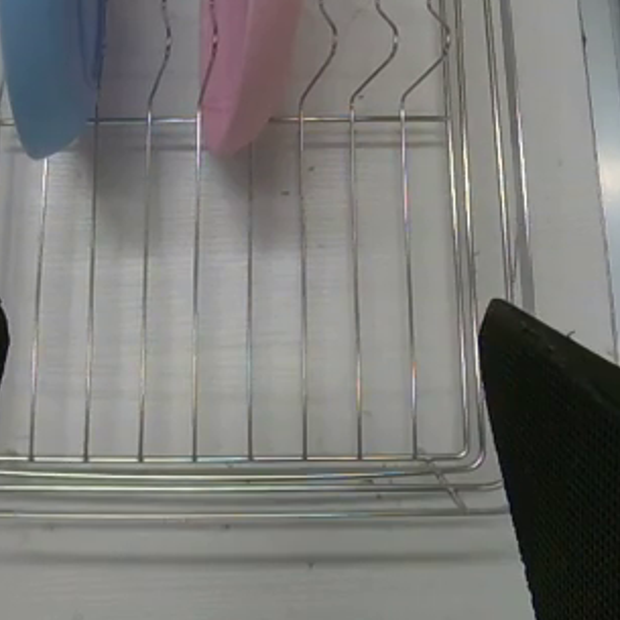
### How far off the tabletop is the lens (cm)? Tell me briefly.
The camera is at 47.0 cm.

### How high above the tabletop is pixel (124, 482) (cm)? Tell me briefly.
Its height is 0.0 cm.

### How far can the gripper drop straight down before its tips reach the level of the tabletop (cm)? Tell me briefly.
I'd estimate 32.0 cm.

